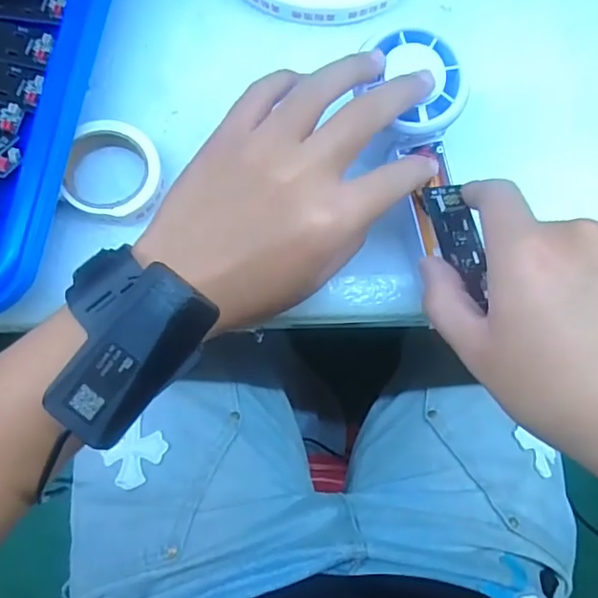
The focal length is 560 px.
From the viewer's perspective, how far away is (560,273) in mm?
206

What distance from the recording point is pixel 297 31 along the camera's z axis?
0.34 m

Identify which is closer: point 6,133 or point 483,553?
point 6,133

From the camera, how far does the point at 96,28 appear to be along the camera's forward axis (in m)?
0.31

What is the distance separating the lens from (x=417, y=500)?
1.531 feet

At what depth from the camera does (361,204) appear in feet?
0.80

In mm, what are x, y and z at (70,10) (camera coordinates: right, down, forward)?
(-121, -152, 296)

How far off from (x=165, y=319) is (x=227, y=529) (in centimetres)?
28.9

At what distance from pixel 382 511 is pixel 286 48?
0.35 metres

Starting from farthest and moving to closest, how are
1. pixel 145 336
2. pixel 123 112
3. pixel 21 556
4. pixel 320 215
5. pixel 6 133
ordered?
pixel 21 556 > pixel 123 112 > pixel 6 133 > pixel 320 215 > pixel 145 336

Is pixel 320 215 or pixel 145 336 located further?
pixel 320 215

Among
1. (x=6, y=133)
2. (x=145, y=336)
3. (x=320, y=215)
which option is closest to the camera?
(x=145, y=336)

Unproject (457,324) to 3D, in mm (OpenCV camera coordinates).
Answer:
(67, 11, 237)

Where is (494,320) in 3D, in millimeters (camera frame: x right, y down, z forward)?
(77, 8, 221)

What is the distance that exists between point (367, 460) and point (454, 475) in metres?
0.08

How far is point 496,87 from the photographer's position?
36.1cm

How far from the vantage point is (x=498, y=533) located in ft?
1.44

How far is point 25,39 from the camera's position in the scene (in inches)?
12.25

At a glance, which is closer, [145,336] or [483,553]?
[145,336]

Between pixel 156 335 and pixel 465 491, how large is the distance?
1.195 feet

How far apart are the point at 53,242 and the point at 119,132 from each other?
71mm

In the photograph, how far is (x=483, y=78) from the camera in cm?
36.0

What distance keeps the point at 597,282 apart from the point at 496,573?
0.30m
